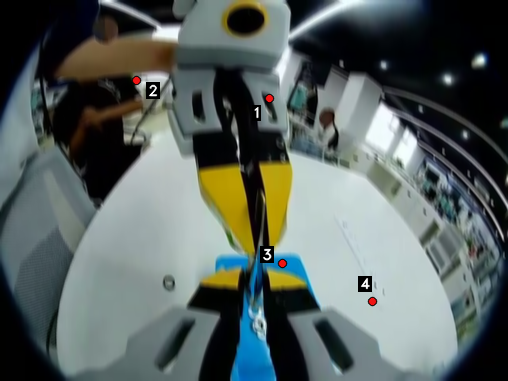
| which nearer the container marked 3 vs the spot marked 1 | The spot marked 1 |
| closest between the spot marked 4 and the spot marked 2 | The spot marked 4 |
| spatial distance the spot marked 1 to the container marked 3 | 212 mm |
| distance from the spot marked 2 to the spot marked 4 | 4584 mm |
